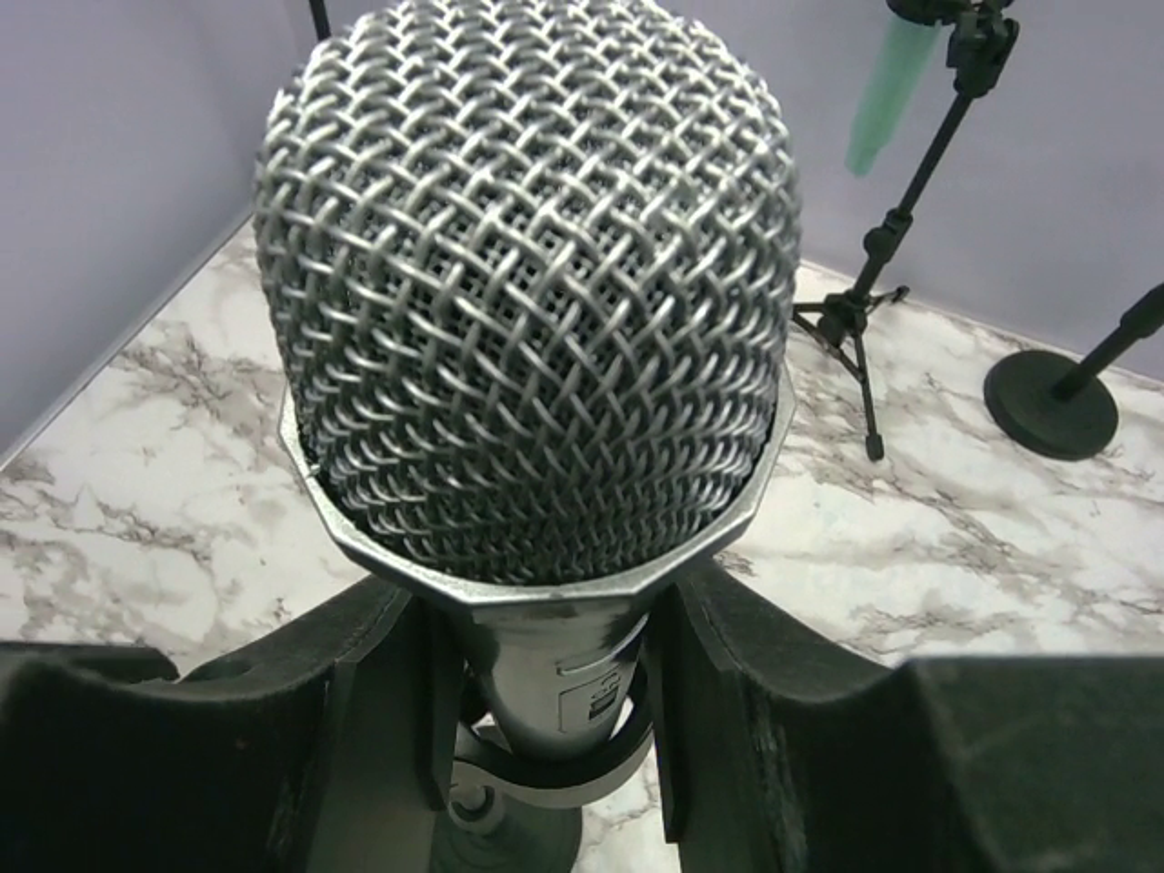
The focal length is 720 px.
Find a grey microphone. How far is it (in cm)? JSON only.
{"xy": [528, 208], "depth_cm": 6.0}
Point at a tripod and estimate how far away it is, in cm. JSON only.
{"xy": [984, 37], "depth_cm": 39.0}
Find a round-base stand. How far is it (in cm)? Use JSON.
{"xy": [1073, 428], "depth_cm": 59.6}
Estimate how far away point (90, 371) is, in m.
0.605
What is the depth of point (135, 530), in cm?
51.7
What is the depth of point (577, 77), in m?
0.064
